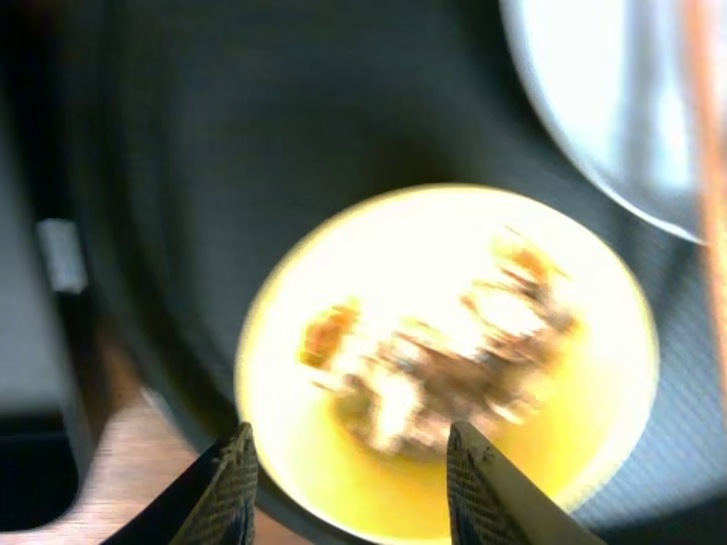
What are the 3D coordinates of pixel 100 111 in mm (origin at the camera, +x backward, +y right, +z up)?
(-160, -87, 53)

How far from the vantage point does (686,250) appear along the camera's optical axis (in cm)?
18.9

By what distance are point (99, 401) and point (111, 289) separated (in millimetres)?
43

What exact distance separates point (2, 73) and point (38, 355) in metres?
0.10

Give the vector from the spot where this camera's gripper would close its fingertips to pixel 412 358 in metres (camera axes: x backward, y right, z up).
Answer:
(-0.081, 0.020, 0.003)

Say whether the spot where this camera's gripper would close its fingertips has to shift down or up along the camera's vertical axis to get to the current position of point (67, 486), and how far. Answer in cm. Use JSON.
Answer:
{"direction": "down", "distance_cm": 4.4}

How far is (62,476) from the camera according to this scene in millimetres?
180

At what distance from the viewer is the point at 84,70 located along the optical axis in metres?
0.16

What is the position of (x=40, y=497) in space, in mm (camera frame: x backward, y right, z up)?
(-173, -116, -81)

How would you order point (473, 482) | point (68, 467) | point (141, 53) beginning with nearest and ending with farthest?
point (473, 482) → point (141, 53) → point (68, 467)

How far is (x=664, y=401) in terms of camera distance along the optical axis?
20.9cm

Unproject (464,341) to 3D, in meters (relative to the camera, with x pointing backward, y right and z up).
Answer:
(-0.175, 0.036, -0.024)

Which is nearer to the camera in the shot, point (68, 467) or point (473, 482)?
point (473, 482)

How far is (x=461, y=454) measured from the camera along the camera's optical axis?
0.08 metres

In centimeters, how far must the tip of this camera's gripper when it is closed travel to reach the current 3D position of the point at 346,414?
8.6

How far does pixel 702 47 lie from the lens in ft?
0.54

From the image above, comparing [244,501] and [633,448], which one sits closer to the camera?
[244,501]

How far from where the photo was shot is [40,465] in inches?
7.26

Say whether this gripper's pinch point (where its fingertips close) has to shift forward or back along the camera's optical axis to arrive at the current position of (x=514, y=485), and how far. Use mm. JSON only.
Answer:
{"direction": "back", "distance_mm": 28}

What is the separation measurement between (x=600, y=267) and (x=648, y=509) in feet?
0.46

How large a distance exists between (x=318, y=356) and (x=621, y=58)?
14.5 centimetres

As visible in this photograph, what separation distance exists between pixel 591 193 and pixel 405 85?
79 mm

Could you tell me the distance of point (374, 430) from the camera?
180mm

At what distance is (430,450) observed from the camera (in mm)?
183

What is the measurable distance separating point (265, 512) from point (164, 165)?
0.469ft

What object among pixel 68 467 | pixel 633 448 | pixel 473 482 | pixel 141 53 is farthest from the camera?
pixel 633 448

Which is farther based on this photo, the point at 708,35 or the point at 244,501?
the point at 708,35
